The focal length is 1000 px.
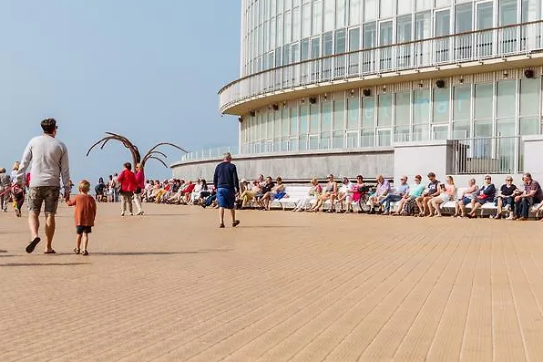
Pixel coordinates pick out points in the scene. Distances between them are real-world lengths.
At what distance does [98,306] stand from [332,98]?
3791 centimetres

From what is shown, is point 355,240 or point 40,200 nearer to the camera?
point 40,200

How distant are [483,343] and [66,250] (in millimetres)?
9678

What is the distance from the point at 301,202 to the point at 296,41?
13.4m

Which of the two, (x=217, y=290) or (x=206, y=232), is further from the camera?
(x=206, y=232)

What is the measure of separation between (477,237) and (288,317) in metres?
12.4

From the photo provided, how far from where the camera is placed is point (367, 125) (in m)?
43.7

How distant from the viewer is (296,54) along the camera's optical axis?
48.9 meters

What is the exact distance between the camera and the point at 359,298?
9510 millimetres

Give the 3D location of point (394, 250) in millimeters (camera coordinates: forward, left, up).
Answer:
(16101, -1933, -1103)

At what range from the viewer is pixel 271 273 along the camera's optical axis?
12002 millimetres

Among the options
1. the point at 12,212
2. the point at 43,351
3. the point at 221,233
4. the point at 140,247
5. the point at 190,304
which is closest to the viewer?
the point at 43,351

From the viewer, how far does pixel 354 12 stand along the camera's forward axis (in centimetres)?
4477

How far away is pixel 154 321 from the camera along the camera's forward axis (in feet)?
25.5

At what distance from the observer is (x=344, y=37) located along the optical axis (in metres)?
45.3

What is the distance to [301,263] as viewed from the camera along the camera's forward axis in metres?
13.3

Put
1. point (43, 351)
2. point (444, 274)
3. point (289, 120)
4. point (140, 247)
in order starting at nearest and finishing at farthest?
point (43, 351)
point (444, 274)
point (140, 247)
point (289, 120)

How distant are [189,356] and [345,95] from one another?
129ft

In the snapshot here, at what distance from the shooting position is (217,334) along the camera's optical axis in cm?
718

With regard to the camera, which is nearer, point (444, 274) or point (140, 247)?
point (444, 274)

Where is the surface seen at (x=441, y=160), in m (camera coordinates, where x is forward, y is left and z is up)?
(35.05, -5.80, 0.68)

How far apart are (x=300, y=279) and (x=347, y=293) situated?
138cm

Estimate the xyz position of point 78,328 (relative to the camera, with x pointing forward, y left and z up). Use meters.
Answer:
(7.30, 1.43, -1.10)
